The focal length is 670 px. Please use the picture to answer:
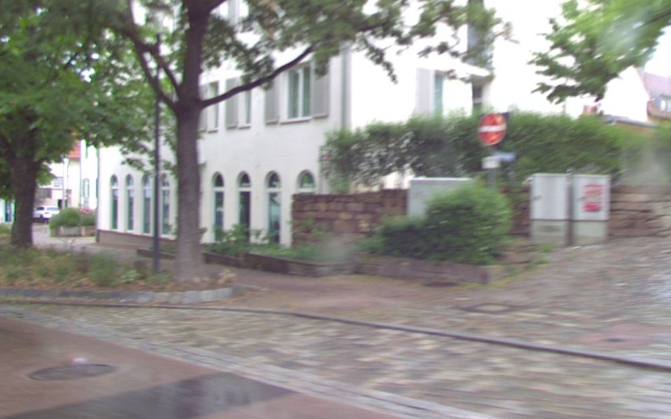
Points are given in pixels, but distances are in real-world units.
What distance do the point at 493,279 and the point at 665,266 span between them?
3079 mm

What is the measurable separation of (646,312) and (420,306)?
10.2 feet

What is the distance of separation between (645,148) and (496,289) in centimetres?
681

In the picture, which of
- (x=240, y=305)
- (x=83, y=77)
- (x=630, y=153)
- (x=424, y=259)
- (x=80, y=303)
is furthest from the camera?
(x=83, y=77)

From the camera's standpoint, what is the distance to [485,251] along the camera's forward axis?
40.2 feet

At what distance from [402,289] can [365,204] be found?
15.3 ft

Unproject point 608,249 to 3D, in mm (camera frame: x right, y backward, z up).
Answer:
(5800, -13787, -825)

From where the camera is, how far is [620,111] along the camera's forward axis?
1620 inches

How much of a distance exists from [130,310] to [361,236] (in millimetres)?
6473

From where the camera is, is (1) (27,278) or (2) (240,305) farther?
(1) (27,278)

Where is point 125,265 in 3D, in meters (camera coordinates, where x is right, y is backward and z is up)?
(-4.15, -13.97, -1.09)

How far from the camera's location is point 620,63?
15.3 metres

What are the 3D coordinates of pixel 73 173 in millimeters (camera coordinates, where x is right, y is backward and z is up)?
(-19342, -52483, 2613)

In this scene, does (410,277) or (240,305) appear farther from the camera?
(410,277)

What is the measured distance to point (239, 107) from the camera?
22376 millimetres

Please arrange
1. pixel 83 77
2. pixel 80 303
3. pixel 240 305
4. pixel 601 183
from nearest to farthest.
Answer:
pixel 240 305 < pixel 80 303 < pixel 601 183 < pixel 83 77

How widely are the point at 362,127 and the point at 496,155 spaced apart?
3923 mm

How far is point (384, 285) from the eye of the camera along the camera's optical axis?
12.3 m

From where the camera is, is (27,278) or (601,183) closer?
(27,278)

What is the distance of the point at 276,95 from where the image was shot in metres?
20.4

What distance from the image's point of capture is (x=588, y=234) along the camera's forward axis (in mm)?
14272

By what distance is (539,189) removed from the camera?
46.8ft

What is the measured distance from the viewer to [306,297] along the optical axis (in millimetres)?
11171
